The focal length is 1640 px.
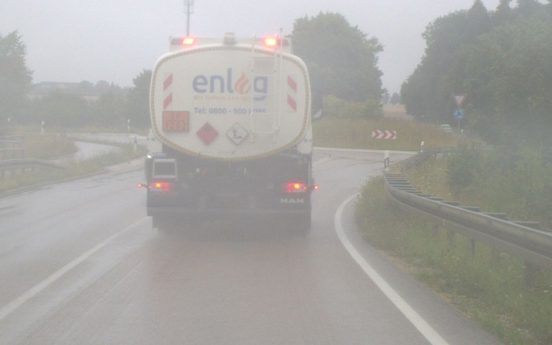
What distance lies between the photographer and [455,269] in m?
19.9

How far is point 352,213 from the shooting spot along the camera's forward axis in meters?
24.0

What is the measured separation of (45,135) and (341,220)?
4471mm

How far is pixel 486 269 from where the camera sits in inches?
692

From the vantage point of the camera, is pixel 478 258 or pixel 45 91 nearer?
pixel 478 258

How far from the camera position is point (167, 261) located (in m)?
24.0

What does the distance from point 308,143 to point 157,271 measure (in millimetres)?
2881

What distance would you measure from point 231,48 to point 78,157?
8.98ft

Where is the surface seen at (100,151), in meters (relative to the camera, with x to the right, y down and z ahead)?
(-2.56, -0.30, 23.94)

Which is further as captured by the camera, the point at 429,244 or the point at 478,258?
the point at 429,244

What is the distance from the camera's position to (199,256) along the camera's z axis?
23971mm

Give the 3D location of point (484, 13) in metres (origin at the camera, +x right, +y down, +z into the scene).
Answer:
(3.00, -2.29, 23.69)

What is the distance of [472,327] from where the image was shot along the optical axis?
13.4 metres

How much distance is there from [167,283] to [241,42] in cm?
366

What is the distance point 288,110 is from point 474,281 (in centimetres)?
774

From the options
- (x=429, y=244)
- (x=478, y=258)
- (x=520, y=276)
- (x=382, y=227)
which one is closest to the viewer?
(x=520, y=276)

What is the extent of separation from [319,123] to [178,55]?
2.30m

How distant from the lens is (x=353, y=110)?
23969mm

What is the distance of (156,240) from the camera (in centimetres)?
2403

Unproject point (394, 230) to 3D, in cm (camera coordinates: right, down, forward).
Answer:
(174, 84, 2399)

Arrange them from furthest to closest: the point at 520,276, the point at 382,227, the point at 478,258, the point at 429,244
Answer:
the point at 382,227
the point at 429,244
the point at 478,258
the point at 520,276

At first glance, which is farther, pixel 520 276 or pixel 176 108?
pixel 176 108

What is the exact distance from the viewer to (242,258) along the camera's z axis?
2394cm
